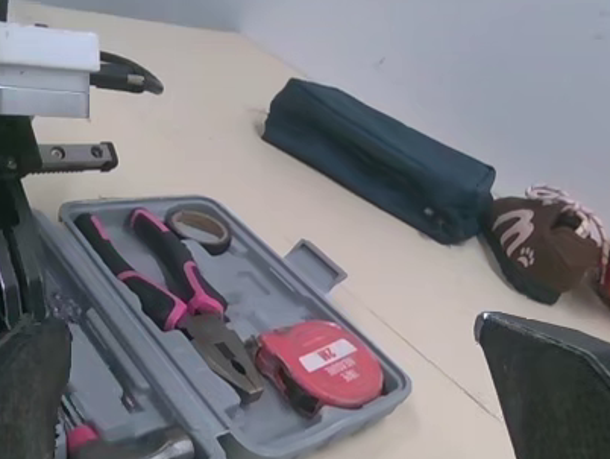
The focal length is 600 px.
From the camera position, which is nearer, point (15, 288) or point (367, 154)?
point (15, 288)

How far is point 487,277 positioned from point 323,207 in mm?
154

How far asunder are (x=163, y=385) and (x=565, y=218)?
424 mm

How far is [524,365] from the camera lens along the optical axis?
89mm

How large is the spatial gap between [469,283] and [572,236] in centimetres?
9.6

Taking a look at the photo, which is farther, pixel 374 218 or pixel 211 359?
pixel 374 218

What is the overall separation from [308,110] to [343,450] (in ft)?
1.28

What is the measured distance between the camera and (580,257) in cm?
52.0

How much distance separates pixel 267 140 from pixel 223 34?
390 mm

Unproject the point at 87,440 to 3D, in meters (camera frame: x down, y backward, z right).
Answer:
(0.079, -0.210, -0.082)

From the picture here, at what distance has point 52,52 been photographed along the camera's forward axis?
190 millimetres

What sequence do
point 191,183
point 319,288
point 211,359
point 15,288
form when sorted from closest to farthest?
point 15,288, point 211,359, point 319,288, point 191,183

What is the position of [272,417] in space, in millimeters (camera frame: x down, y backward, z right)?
(86, -268, -16)

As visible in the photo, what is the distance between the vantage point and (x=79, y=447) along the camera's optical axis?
0.677ft

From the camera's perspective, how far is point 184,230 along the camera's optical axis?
1.230 feet

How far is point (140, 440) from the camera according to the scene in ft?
0.74

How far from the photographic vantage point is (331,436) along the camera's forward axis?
0.27 meters

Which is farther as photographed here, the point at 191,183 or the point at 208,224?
the point at 191,183

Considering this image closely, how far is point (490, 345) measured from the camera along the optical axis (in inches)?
4.03

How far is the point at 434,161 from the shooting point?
0.59 m

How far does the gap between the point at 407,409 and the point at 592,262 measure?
279 millimetres

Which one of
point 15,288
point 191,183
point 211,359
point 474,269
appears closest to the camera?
point 15,288

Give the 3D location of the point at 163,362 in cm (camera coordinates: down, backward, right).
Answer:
(5.9, -25.8, -6.4)
